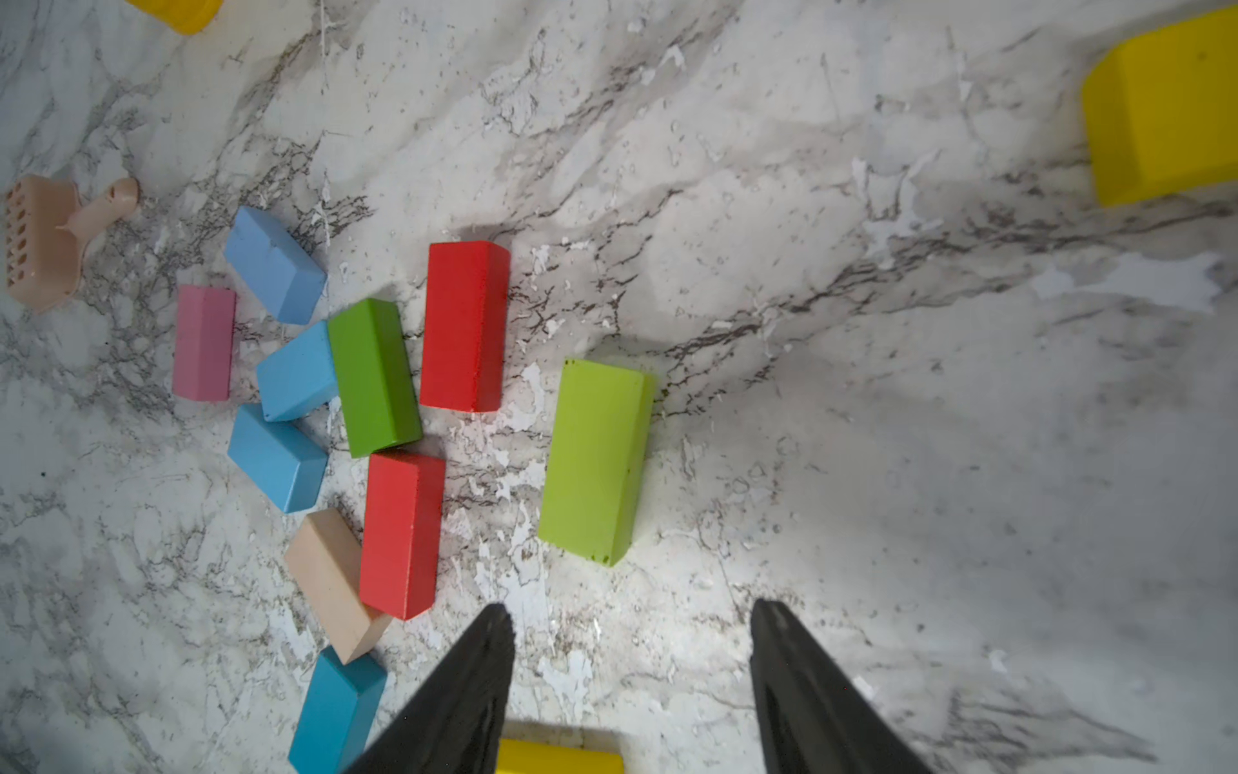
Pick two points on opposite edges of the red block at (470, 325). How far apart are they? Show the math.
Real span ≈ 3.2 cm
Endpoints: (425, 323), (504, 328)
Apparent span = √((504 - 425)² + (328 - 323)²) = 79 px
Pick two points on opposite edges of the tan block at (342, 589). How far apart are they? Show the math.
Real span ≈ 6.2 cm
Endpoints: (304, 520), (373, 644)
Apparent span = √((373 - 304)² + (644 - 520)²) = 142 px
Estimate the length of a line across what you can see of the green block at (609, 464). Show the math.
Real span ≈ 3.1 cm
Endpoints: (550, 455), (642, 470)
Apparent span = √((642 - 550)² + (470 - 455)²) = 93 px
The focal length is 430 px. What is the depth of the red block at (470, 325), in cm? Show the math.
Distance from the camera = focal length × real span / apparent span = 430 × 3.2 / 79 = 17.4 cm
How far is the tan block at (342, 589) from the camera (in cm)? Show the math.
Distance from the camera = focal length × real span / apparent span = 430 × 6.2 / 142 = 18.8 cm
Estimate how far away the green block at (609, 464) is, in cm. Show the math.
Distance from the camera = focal length × real span / apparent span = 430 × 3.1 / 93 = 14.3 cm
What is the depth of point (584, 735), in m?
0.160
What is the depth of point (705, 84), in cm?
14.3
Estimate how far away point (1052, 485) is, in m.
0.109
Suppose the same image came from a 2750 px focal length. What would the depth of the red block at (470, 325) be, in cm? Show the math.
Distance from the camera = focal length × real span / apparent span = 2750 × 3.2 / 79 = 111.4 cm
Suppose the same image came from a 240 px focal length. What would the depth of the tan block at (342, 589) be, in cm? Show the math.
Distance from the camera = focal length × real span / apparent span = 240 × 6.2 / 142 = 10.5 cm
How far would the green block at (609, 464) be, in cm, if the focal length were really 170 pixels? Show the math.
Distance from the camera = focal length × real span / apparent span = 170 × 3.1 / 93 = 5.7 cm
